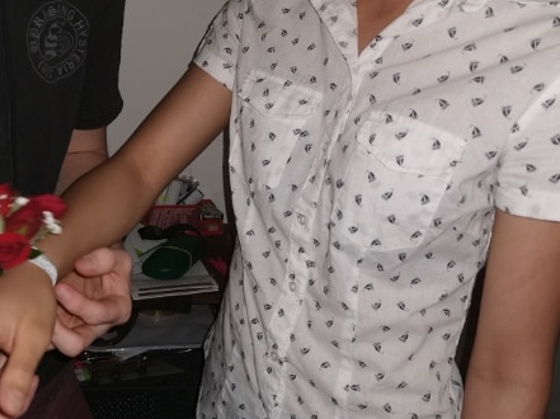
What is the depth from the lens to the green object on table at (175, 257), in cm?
166.4
